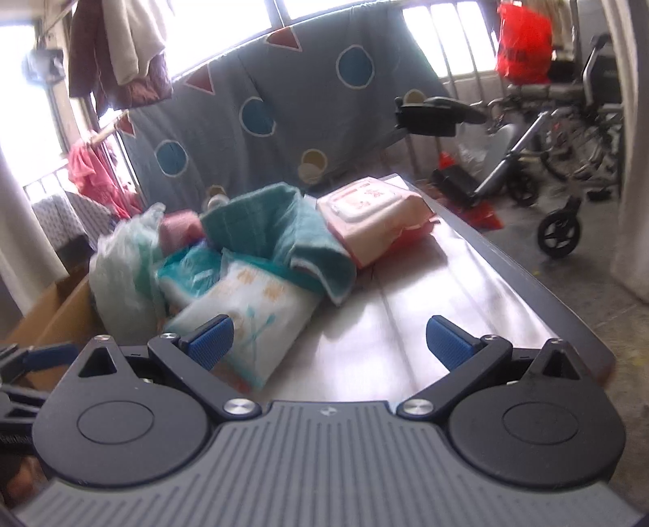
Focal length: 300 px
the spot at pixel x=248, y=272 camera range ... 0.278 m
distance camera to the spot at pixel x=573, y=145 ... 0.616 m
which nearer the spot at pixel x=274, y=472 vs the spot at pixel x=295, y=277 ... the spot at pixel x=274, y=472
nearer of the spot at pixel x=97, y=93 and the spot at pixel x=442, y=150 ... the spot at pixel x=97, y=93
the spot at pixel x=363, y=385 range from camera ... 0.209 m
